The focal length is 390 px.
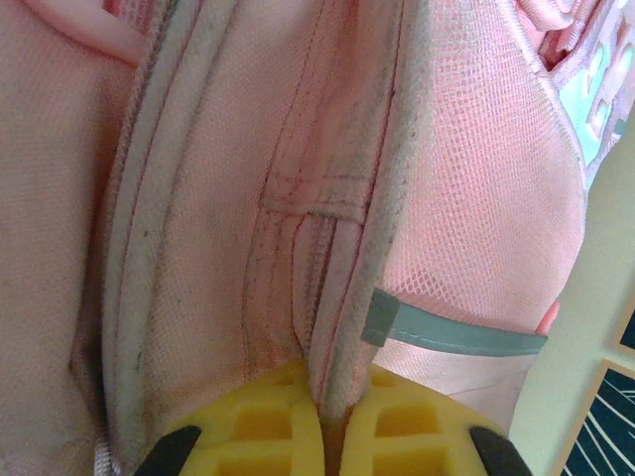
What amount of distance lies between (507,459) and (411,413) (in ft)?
0.061

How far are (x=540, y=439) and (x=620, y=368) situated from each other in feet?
0.571

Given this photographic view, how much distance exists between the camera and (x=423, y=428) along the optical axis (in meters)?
0.070

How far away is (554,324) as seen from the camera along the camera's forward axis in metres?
0.654

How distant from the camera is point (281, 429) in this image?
2.76 inches

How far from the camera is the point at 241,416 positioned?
71 mm

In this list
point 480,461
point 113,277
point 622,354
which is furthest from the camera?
point 622,354

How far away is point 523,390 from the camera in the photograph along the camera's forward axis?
672 millimetres

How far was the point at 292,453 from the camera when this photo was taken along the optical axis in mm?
57

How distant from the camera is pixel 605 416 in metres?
0.605

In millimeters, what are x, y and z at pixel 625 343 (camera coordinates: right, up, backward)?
(477, -159, -598)

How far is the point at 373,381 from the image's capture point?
0.262ft

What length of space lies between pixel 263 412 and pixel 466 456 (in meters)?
0.035

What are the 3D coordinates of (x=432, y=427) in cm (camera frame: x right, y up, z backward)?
(2.0, -3.2, -6.6)

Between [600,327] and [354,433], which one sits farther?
[600,327]

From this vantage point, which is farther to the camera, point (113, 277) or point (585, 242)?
point (585, 242)

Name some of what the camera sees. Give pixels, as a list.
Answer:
- grey reflective strip [446,337]

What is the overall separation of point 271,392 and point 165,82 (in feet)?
0.234
